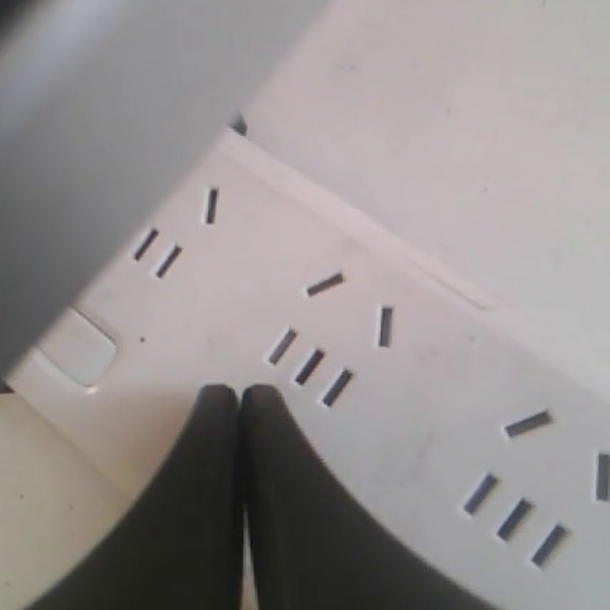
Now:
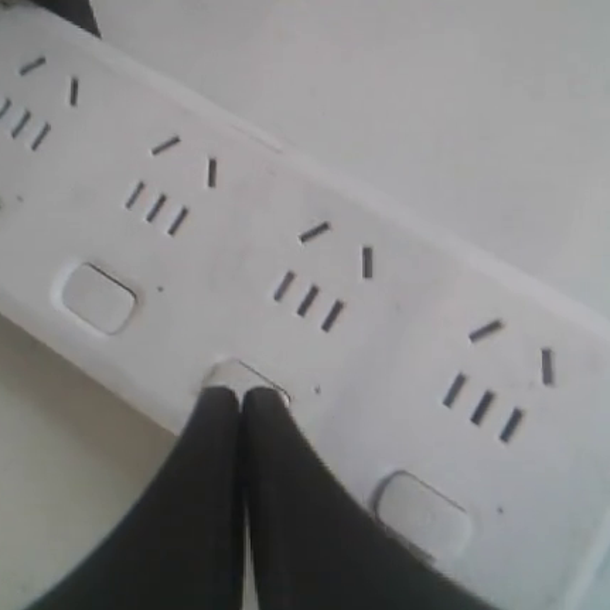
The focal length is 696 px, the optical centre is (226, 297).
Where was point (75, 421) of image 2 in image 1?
hidden
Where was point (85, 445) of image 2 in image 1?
hidden
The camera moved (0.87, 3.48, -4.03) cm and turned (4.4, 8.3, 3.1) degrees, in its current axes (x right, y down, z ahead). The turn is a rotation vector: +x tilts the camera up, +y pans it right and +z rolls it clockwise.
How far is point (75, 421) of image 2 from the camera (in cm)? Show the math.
Match in image 1: hidden, so can't triangulate
Estimated depth ≈ 18.3 cm
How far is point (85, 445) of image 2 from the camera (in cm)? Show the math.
Match in image 1: hidden, so can't triangulate
Estimated depth ≈ 18.1 cm
